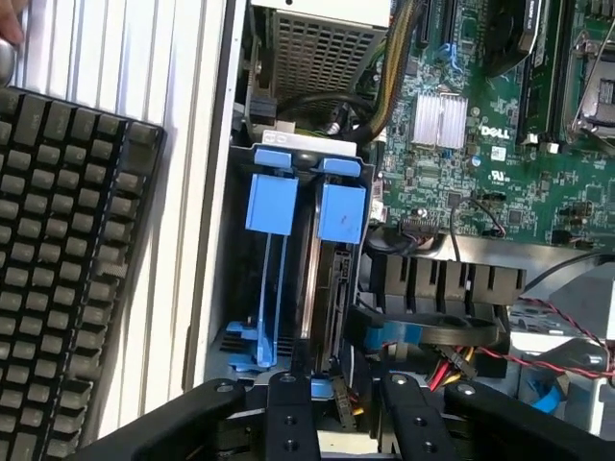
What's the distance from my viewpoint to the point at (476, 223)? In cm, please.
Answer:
33.1 cm.
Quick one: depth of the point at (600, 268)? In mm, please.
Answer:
271 mm.
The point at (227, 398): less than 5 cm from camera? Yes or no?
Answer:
No.
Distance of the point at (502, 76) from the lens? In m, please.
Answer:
0.317 m.
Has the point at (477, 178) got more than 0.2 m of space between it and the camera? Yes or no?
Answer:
Yes.
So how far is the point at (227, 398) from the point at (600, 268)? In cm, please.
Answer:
29.2 cm.
